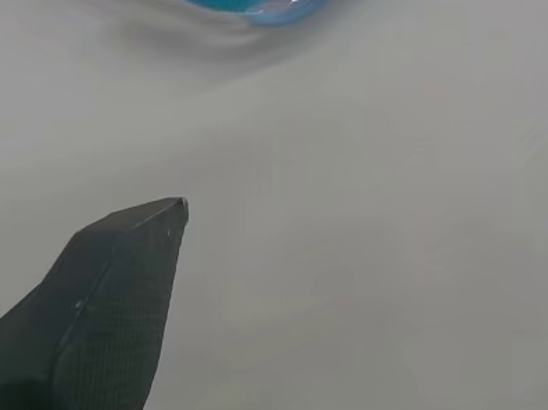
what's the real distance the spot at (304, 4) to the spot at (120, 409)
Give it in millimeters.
169 millimeters
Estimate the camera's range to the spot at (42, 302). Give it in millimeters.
66 millimeters
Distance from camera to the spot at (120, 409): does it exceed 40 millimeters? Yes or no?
yes
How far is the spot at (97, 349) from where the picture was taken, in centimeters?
6.7 centimeters
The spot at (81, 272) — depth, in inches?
2.7 inches
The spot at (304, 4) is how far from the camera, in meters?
0.204 meters
